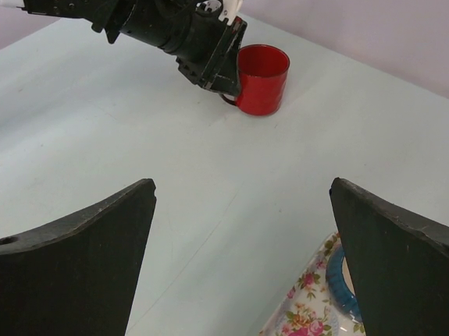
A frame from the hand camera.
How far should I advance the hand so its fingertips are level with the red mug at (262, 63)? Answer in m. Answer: About 0.360 metres along the axis.
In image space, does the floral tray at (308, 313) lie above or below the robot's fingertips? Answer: The floral tray at (308, 313) appears below the robot's fingertips in the picture.
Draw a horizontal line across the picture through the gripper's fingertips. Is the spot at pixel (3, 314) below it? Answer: Yes.
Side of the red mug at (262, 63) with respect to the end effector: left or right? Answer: From what I can see, right.
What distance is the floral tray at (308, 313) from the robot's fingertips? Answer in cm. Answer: 26.7 centimetres.
